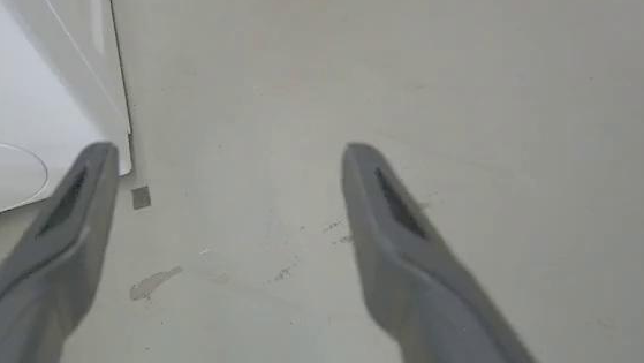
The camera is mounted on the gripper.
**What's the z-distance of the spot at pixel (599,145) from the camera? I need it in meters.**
~0.501 m

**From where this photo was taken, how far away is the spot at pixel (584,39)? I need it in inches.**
~21.4 in

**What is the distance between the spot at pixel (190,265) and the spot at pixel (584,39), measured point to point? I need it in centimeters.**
~40.3 cm

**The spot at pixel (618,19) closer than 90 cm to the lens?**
Yes

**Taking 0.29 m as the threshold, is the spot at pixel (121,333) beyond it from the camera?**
Yes

